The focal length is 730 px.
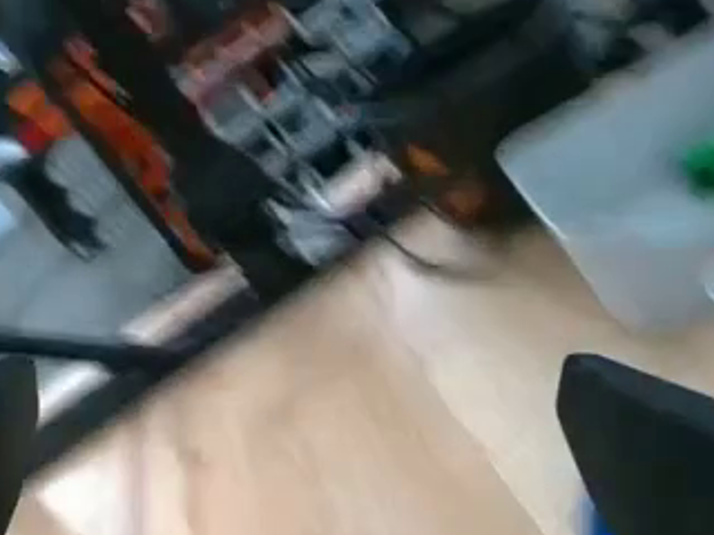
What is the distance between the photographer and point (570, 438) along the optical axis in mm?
111

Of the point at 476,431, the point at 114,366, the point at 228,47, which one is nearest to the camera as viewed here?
the point at 476,431

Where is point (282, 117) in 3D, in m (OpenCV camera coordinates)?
(-0.239, -0.468, 2.232)

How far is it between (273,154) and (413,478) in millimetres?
1927

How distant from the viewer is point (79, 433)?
0.683 meters

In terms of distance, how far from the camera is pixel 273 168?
228.3 cm

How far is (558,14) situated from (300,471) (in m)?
0.353

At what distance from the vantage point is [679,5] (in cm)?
69.6

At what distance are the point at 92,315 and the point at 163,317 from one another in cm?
288.1

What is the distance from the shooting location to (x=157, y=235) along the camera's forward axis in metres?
2.762

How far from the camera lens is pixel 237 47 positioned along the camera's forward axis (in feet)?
7.090

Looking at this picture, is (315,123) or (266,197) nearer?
(266,197)

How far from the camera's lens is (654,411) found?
0.303ft

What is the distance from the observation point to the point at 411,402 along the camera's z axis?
48.5 cm

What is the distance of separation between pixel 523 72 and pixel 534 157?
58mm

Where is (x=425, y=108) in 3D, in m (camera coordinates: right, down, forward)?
(0.044, -0.109, 0.507)

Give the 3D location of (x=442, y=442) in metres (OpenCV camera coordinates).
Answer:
(0.048, 0.103, 0.442)

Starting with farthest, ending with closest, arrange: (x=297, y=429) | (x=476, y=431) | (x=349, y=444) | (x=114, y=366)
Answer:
(x=114, y=366), (x=297, y=429), (x=349, y=444), (x=476, y=431)

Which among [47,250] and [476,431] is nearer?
[476,431]

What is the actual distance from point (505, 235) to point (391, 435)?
0.652 feet

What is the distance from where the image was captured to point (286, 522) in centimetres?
45.3

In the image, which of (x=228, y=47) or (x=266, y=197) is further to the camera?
(x=228, y=47)

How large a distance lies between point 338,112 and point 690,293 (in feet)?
6.360
